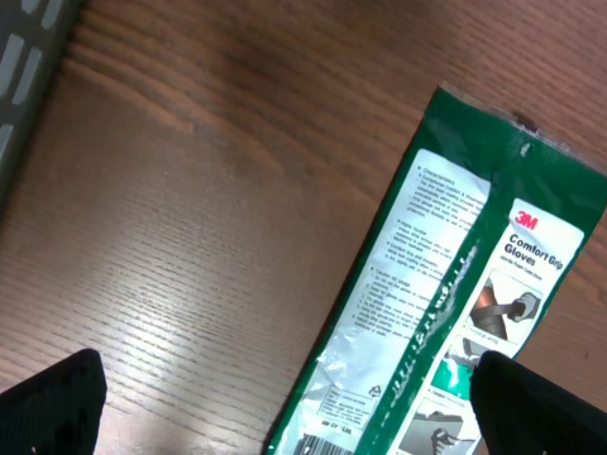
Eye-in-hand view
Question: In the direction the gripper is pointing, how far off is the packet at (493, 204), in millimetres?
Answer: 169 millimetres ahead.

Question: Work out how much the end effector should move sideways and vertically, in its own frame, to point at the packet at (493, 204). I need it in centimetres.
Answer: The gripper should go 13.2 centimetres to the right and 2.8 centimetres down.

